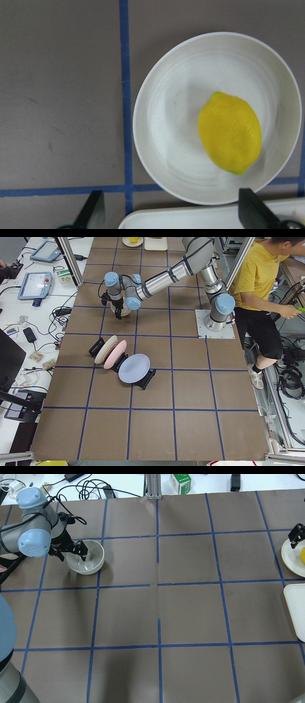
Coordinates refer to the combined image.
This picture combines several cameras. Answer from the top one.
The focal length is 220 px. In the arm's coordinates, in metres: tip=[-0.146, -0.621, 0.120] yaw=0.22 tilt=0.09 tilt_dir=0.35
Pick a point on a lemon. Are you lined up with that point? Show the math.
Lemon: at (229, 133)
Spot straight below the gripper: (155, 153)
Error right in the image ≈ 0.068 m
Error up in the image ≈ 0.032 m
Image right, in the arm's axes = (cos(yaw), sin(yaw)) = (cos(0.22), sin(0.22)) = (0.976, 0.218)
Image up, in the arm's axes = (-sin(yaw), cos(yaw)) = (-0.218, 0.976)
Move = error right · image right + error up · image up = 0.068 · (0.976, 0.218) + 0.032 · (-0.218, 0.976) = (0.059, 0.046) m
Goal = tip + move = (-0.146, -0.621) + (0.059, 0.046) = (-0.087, -0.575) m
Length of the move = √(0.059² + 0.046²) = 0.075 m
Lined up (within 0.02 m)? 0.075 ≥ 0.02, so no
